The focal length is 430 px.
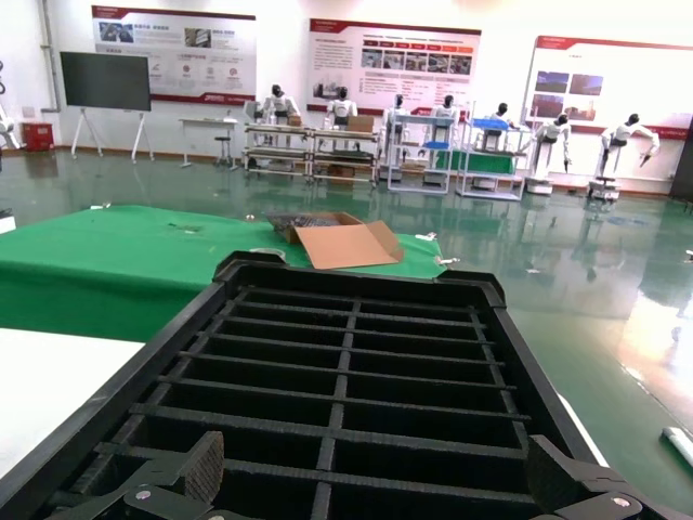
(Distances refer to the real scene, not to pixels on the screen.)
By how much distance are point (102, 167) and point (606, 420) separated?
247.04 inches

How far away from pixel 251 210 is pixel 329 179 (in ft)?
6.15

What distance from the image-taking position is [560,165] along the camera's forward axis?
6.01 meters

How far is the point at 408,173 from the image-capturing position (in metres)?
5.79

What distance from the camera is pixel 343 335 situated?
0.42 meters

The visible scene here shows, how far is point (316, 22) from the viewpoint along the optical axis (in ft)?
19.66

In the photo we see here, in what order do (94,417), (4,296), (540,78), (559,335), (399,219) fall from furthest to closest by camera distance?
(540,78), (399,219), (559,335), (4,296), (94,417)

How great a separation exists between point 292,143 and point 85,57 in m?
3.19

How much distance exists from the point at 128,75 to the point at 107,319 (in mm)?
6468

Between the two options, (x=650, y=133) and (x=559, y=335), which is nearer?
(x=559, y=335)

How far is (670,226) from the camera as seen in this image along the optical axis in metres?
5.03

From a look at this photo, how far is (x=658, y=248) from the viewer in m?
4.28

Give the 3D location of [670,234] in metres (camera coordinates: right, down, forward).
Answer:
(3.628, -0.318, 4.728)

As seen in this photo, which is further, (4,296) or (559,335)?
(559,335)

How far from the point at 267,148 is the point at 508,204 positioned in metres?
3.32

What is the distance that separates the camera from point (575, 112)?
19.258ft

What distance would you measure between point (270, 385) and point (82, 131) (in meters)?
7.54

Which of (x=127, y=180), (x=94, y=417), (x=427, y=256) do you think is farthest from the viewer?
(x=127, y=180)

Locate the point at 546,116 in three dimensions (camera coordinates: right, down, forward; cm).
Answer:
(277.3, -205.5, 591.8)

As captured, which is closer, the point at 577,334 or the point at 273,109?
the point at 577,334

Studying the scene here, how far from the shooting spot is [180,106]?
634.8 centimetres

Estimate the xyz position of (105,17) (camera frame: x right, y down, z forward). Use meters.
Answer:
(-3.492, -3.515, 6.020)

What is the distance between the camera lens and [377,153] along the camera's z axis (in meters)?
5.64
